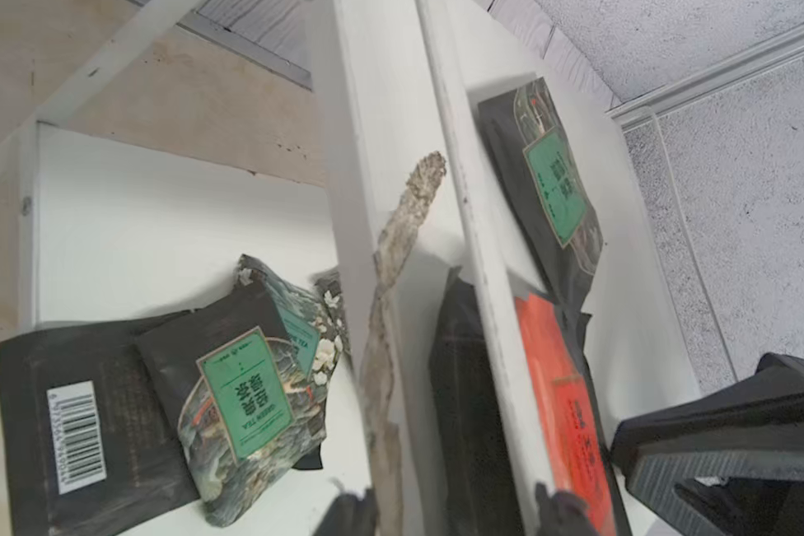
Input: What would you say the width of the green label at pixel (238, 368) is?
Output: Around 32 millimetres.
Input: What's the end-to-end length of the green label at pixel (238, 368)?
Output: Around 49 millimetres.
